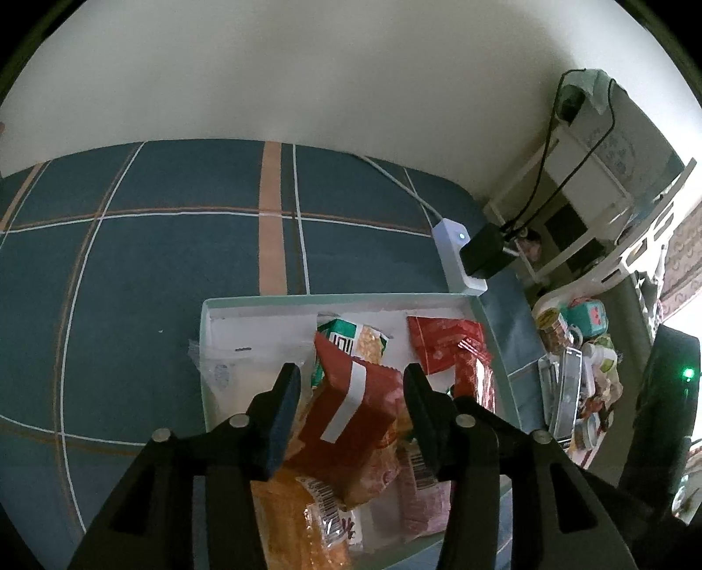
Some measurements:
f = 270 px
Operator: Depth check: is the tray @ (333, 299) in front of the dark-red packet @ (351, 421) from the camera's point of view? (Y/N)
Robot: N
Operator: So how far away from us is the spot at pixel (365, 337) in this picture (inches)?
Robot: It's about 8.6 in away.
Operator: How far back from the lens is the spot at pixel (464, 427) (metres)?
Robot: That's 0.072 m.
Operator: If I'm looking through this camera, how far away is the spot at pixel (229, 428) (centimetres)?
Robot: 7.3 cm, roughly.
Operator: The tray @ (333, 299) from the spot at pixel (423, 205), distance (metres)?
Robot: It comes to 0.267 m.
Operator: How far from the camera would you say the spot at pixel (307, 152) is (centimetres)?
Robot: Maybe 35.9 cm.
